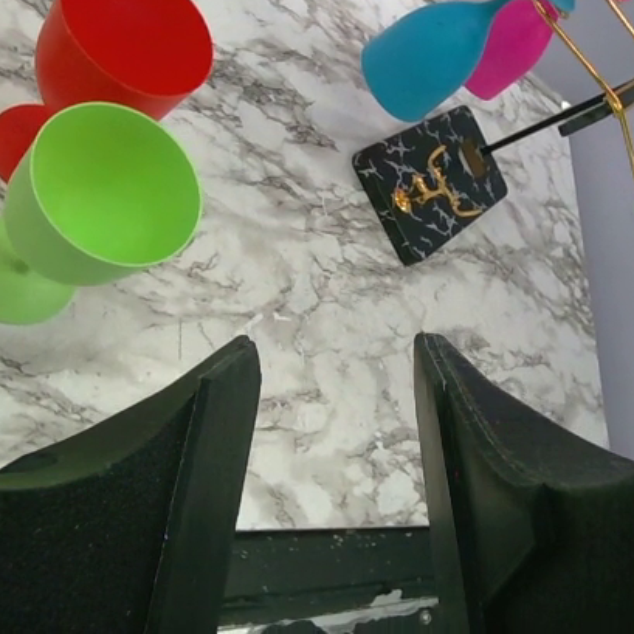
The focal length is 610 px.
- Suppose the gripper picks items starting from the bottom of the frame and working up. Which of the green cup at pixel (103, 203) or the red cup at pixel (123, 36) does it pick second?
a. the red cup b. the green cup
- a
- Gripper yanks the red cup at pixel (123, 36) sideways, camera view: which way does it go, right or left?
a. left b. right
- b
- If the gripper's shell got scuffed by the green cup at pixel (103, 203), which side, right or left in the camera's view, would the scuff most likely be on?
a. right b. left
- b
